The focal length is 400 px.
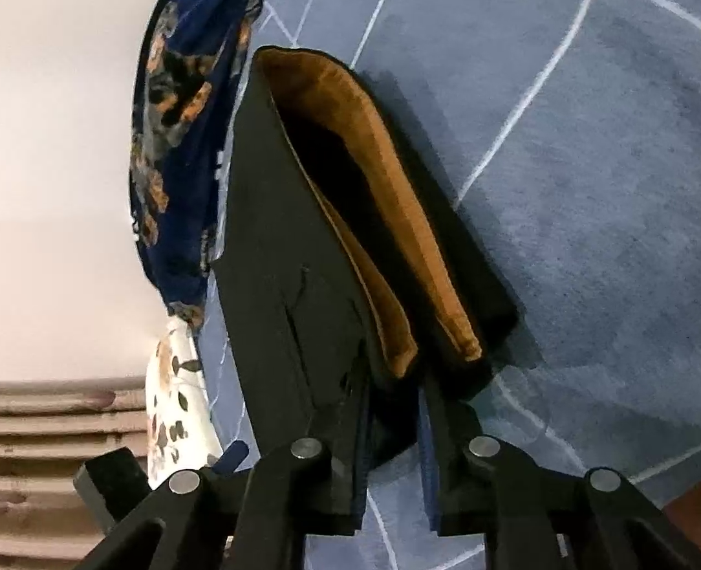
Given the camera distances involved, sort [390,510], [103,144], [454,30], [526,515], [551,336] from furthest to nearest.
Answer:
[103,144] → [390,510] → [454,30] → [551,336] → [526,515]

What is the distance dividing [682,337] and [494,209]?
0.074m

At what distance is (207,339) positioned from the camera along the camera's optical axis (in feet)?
2.635

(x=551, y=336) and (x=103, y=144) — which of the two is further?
(x=103, y=144)

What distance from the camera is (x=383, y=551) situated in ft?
0.625

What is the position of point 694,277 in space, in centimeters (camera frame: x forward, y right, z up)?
(6.7, 7.9, 0.1)

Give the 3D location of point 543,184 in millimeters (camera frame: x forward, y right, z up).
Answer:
(106, 57, 30)

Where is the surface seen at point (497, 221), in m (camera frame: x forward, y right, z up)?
(0.124, 0.048, 0.021)

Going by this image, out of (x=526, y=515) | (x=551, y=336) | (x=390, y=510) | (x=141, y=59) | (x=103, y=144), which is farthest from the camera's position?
(x=103, y=144)

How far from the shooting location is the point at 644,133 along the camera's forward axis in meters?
0.075

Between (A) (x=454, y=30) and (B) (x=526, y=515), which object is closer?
(B) (x=526, y=515)

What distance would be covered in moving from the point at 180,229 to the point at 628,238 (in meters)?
0.649

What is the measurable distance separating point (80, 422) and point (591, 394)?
4.799 ft

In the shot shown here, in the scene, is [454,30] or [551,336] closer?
[551,336]

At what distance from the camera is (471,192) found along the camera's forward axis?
5.28 inches

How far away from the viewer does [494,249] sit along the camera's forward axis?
12.6 cm

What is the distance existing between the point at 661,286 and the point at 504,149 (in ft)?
0.222

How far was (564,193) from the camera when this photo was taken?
100mm

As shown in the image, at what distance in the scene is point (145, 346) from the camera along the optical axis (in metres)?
1.161

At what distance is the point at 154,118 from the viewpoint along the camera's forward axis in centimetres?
49.6

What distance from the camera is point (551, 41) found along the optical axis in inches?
3.74

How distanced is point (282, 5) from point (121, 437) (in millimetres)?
1328

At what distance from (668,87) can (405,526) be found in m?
0.211
